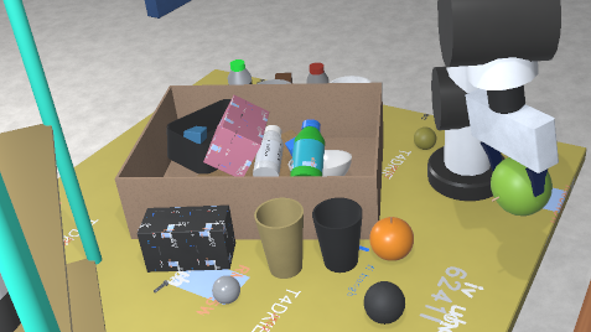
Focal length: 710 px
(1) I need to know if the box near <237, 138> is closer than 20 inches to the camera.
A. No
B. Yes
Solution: A. No
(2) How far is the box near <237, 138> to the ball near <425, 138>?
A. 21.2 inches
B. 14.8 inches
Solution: B. 14.8 inches
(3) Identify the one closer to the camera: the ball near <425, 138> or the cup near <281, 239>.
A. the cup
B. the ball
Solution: A. the cup
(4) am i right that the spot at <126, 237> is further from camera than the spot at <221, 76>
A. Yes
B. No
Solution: B. No
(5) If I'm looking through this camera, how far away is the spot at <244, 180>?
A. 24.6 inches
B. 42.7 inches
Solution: B. 42.7 inches
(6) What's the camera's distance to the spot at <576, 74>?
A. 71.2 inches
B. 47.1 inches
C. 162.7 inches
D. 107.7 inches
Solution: D. 107.7 inches
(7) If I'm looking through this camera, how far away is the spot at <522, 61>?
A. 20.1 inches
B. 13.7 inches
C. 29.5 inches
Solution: C. 29.5 inches
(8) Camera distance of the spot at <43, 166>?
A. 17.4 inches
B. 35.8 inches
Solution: B. 35.8 inches
